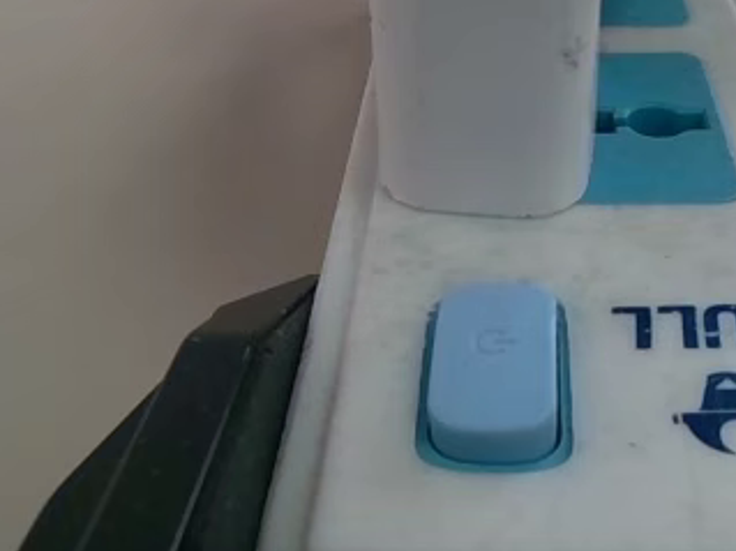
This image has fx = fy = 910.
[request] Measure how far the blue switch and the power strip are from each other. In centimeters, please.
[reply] 1.7 cm
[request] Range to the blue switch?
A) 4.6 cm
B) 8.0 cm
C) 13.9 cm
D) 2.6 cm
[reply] B) 8.0 cm
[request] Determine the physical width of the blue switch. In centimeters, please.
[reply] 1.2 cm
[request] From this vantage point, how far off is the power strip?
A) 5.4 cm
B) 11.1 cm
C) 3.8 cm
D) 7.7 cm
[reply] D) 7.7 cm
